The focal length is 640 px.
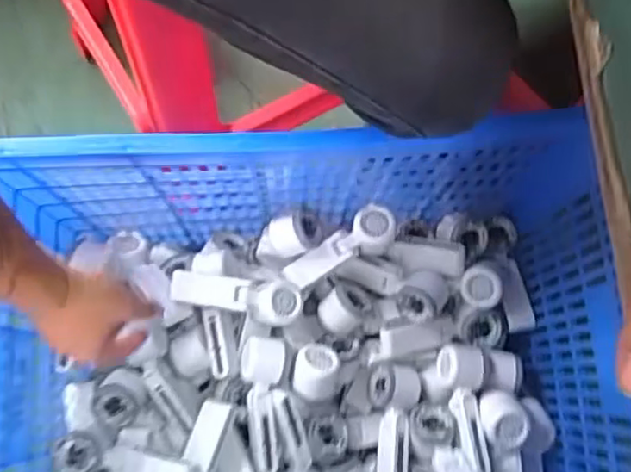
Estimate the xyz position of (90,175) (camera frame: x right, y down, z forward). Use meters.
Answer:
(-0.233, -0.063, 0.662)

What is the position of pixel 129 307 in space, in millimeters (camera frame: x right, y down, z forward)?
(-166, 64, 571)

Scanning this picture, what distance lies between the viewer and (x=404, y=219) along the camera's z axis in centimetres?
90.1

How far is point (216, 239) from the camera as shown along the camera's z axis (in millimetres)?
891

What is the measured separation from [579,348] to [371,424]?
11.11 inches

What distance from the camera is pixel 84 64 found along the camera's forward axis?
1.10 metres

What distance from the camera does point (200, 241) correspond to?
3.145 ft

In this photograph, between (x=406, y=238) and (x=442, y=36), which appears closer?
(x=442, y=36)

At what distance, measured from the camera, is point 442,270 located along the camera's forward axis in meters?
0.86

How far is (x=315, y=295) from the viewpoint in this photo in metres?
0.90

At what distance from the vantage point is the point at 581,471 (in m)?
0.78

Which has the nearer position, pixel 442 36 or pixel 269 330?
pixel 442 36

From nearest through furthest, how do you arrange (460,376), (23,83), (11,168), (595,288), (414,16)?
(414,16) < (11,168) < (595,288) < (460,376) < (23,83)

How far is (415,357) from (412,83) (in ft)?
1.72

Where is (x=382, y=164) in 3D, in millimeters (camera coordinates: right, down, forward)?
(70, -76, 672)

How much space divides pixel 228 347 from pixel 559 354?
43.1 centimetres

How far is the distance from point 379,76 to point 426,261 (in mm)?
453

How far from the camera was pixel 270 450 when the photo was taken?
2.583ft

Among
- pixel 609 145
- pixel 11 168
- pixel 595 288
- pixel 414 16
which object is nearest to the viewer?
pixel 609 145

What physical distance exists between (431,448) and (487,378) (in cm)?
11.7

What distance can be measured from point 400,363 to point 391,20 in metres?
0.53

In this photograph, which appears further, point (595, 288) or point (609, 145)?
point (595, 288)

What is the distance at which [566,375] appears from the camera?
0.82 metres
